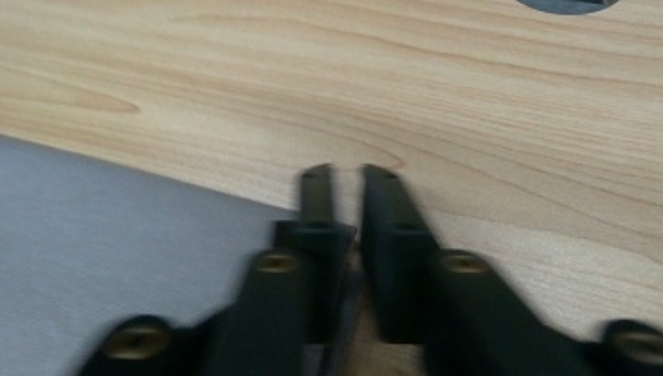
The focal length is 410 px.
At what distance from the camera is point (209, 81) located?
0.152 metres

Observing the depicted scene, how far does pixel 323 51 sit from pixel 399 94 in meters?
0.035

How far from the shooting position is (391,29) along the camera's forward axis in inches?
6.29

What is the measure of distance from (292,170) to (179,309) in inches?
2.27

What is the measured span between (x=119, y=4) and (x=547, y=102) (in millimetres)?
178

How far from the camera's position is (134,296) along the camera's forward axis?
3.68 inches

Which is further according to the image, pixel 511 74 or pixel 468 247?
pixel 511 74

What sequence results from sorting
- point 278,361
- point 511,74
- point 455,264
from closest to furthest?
1. point 278,361
2. point 455,264
3. point 511,74

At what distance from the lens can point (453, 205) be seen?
126 millimetres

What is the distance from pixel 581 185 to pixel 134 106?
0.154 m

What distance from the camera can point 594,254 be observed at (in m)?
0.118

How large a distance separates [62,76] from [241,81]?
0.075m

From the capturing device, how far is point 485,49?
15.3cm

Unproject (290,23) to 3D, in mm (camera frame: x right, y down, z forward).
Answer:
(-17, -67, 163)

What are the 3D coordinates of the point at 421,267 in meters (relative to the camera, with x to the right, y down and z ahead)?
(0.017, 0.015, 0.077)

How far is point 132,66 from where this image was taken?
15.7 centimetres

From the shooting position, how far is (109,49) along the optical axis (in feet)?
0.531

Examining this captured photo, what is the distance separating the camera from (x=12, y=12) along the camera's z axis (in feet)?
0.577

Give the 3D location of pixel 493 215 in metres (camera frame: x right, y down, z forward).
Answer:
(0.048, 0.008, 0.124)

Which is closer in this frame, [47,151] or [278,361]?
[278,361]

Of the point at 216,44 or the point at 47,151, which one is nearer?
the point at 47,151

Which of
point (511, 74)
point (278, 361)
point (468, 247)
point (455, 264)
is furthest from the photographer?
point (511, 74)

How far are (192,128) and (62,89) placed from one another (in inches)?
2.39
